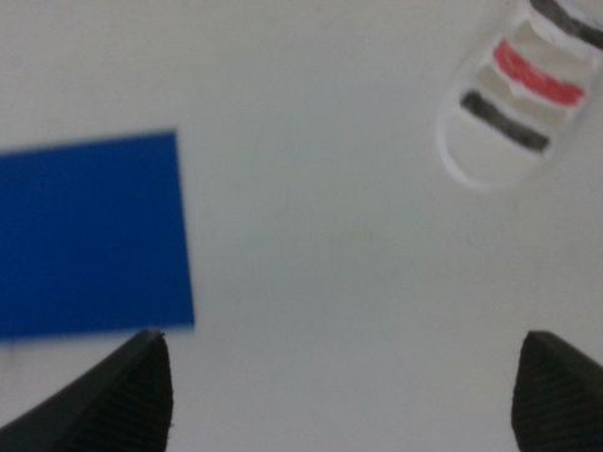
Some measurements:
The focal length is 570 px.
Looking at this photo, is the shoe at (530, 80) or point (591, 220) farther from where the picture was taken? Answer: point (591, 220)
How far is point (170, 87) from me, looking through this camera? Measure in centimetres. A rough figure will do. Number only. Answer: 30
Now find how far the shoe at (530, 80) is from point (318, 244). Measure in centimetres. A rough figure will do. Number only. Answer: 12
